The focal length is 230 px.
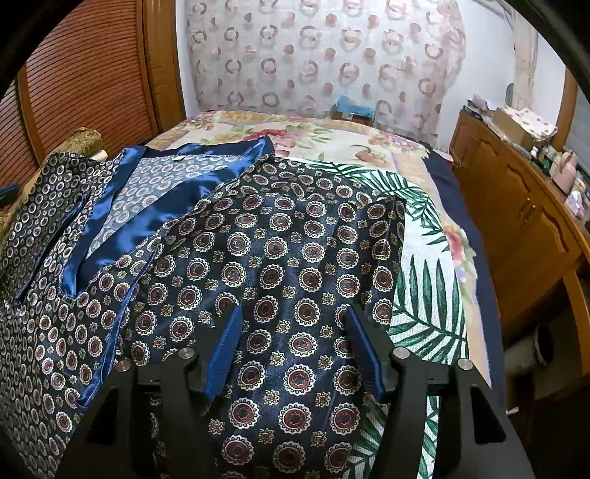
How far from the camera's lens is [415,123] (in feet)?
4.66

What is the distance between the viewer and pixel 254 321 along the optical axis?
0.12m

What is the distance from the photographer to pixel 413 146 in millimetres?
1013

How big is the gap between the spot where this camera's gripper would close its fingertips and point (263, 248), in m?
0.05

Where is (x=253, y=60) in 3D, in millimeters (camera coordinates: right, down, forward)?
(-318, -1499, 1337)

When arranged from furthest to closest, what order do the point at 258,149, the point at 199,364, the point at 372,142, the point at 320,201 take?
1. the point at 372,142
2. the point at 258,149
3. the point at 320,201
4. the point at 199,364

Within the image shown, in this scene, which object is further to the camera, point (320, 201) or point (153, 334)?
point (320, 201)

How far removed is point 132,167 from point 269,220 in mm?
239

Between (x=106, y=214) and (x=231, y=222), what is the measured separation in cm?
15.7

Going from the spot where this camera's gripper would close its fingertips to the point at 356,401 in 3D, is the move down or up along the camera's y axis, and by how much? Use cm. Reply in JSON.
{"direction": "down", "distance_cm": 3.2}

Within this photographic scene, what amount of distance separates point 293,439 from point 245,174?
0.679ft

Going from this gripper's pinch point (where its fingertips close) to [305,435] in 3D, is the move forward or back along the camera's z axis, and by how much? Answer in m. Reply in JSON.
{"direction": "back", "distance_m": 0.047}

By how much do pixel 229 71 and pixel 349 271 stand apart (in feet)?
6.73

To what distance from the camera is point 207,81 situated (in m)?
1.51

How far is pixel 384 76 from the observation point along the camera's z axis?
1240mm

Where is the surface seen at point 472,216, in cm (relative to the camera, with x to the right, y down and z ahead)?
(115.9, -24.6, 118.8)

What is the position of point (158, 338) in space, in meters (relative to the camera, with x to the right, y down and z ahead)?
(-0.075, 0.047, 0.109)

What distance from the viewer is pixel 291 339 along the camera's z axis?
11.3 cm

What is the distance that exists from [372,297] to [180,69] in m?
2.35

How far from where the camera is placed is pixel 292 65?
1.33m

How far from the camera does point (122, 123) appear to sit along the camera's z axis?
74.5cm

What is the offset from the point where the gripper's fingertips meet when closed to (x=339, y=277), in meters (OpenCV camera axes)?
(0.025, -0.023, 0.006)

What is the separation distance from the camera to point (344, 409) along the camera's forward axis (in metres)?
0.09

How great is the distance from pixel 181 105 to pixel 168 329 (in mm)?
2233

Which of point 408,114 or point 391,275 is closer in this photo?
point 391,275

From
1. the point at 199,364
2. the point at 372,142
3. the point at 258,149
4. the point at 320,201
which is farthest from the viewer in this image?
the point at 372,142

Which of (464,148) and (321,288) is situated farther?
(464,148)
